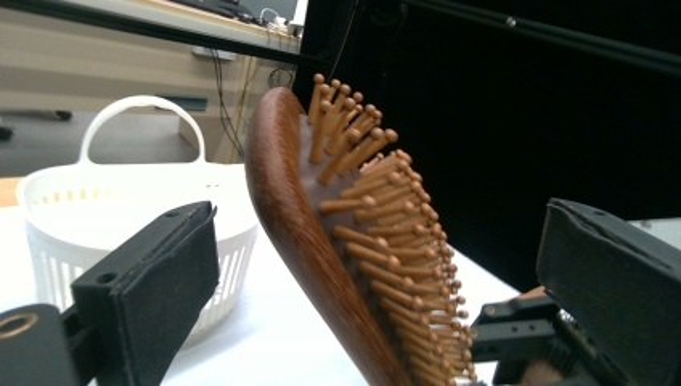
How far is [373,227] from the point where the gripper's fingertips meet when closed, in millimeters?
21

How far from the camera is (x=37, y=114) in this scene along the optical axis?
1.705m

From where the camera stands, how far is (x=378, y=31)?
4.745ft

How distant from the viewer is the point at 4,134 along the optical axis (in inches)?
57.69

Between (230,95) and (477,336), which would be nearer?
(477,336)

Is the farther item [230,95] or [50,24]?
[230,95]

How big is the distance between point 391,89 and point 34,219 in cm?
144.8

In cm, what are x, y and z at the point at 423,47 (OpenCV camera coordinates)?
(32.1, -57.1, 136.2)

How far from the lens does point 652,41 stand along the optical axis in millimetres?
862

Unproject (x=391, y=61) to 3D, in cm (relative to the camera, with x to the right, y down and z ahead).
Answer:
(21.3, -56.2, 149.1)

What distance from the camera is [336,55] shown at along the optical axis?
1398 millimetres

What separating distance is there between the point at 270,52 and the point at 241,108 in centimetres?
45.7

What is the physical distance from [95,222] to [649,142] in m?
1.203

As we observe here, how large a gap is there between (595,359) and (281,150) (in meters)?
0.185

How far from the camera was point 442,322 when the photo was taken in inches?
4.10

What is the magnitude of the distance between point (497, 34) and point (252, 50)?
2.683 feet

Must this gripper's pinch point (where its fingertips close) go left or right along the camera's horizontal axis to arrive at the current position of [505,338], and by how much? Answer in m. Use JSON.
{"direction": "right", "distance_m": 0.081}

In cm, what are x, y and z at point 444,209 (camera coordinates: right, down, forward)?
(41.0, 6.7, 139.1)

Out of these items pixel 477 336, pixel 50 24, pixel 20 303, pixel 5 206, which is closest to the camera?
pixel 477 336

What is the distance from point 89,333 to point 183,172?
10.87 inches

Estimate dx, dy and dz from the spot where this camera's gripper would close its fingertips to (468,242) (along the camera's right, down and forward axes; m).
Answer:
(0.471, 0.178, 1.204)

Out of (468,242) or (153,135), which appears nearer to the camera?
(468,242)

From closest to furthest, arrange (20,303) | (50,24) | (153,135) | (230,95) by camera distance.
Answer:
(20,303)
(50,24)
(230,95)
(153,135)

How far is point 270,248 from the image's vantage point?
1.329ft

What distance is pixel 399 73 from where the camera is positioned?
1.467 m

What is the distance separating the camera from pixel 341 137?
0.098 meters

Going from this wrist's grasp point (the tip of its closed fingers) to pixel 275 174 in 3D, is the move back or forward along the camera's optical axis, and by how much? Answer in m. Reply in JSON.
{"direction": "back", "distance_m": 0.033}
